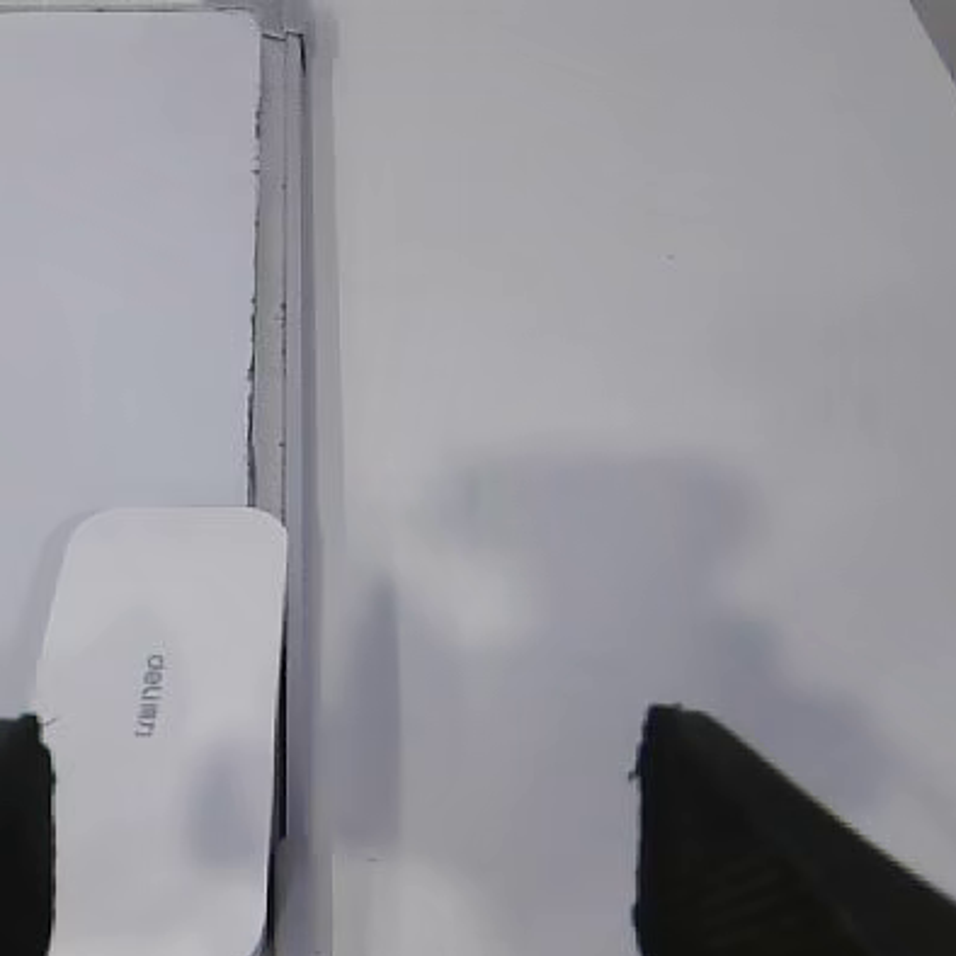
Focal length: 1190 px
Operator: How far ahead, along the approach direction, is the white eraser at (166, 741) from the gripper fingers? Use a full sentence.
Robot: The fingertips would draw level with the white eraser at (166, 741) after a forward move of 0.139 m.
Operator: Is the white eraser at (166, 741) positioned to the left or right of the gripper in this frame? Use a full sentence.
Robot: The side of the gripper that the white eraser at (166, 741) is on is the left.
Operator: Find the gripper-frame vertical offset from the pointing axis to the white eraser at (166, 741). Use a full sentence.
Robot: For the arm to point straight at the white eraser at (166, 741), its up/down shift in gripper coordinates is 0.088 m down.
